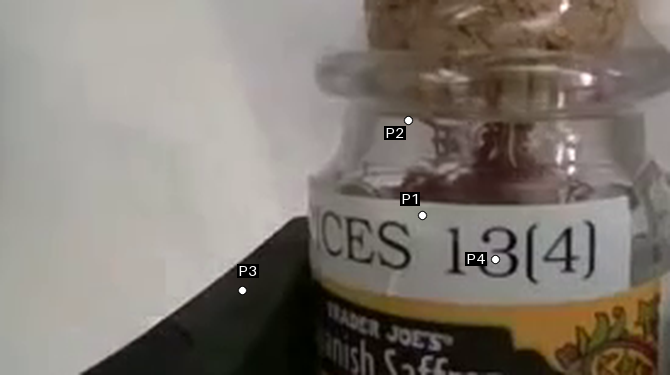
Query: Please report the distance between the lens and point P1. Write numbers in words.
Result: eight centimetres
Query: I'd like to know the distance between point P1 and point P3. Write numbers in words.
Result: two centimetres
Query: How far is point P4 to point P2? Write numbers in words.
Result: two centimetres
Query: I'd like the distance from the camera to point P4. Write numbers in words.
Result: eight centimetres
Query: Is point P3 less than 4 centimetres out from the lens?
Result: nope
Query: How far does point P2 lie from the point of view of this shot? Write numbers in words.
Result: nine centimetres
